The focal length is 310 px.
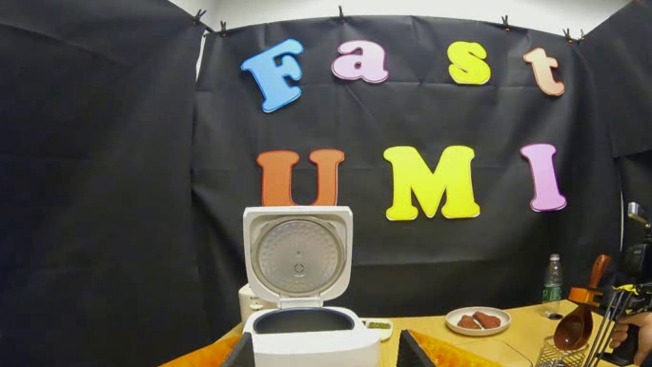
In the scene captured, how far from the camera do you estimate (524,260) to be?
2.888 ft

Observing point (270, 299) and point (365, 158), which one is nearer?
point (270, 299)

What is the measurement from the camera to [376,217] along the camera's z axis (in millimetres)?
1000

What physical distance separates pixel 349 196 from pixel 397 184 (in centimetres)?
17.0

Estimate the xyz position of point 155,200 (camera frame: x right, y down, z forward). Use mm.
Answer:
(-555, 54, 880)

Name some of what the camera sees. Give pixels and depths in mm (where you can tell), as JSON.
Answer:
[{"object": "wooden spoon", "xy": [578, 316]}, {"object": "small plate", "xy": [478, 320], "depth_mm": 678}, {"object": "plastic bottle", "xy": [551, 281], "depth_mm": 634}, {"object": "white rice cooker", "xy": [309, 357], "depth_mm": 337}, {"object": "wire chopstick holder", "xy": [555, 358]}]

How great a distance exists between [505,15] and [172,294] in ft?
6.379

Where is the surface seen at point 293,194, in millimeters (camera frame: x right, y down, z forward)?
(-113, 44, 1035)

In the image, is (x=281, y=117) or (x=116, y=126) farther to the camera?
(x=281, y=117)

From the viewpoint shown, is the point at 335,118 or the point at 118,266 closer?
the point at 118,266

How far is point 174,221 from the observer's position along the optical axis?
935 millimetres

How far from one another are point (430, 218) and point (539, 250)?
0.449m

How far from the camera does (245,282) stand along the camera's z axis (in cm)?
98.7

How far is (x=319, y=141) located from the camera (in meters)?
1.067

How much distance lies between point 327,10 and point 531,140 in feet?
3.611

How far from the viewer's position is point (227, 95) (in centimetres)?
111.9

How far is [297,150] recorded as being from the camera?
1067 mm

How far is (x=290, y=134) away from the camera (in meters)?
1.079
